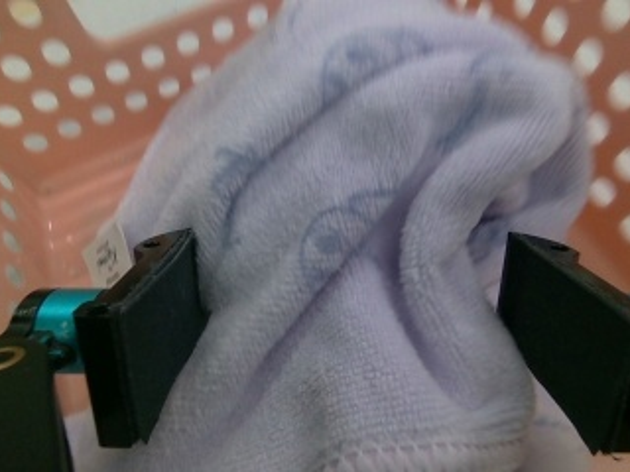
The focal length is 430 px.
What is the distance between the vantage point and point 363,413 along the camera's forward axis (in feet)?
0.257

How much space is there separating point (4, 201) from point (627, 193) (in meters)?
0.242

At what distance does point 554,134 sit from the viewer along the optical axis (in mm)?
93

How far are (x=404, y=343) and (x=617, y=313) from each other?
36 mm

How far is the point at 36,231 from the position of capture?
0.584 feet

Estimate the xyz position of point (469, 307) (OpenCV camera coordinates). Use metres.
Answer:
(0.033, 0.015, 0.092)

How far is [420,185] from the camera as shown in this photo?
0.092 m

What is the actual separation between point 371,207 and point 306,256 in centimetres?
1.7

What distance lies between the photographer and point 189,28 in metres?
0.168

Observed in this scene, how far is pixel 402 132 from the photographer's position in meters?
0.089

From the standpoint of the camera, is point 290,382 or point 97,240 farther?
point 97,240

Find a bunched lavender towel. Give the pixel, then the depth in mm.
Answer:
(353, 244), 89 mm

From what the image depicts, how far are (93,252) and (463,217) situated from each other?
5.69 inches

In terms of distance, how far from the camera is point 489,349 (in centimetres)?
8.8

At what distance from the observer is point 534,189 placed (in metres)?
0.111

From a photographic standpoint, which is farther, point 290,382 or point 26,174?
point 26,174

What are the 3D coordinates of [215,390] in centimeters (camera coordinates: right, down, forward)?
(-2.0, 3.1, 8.5)
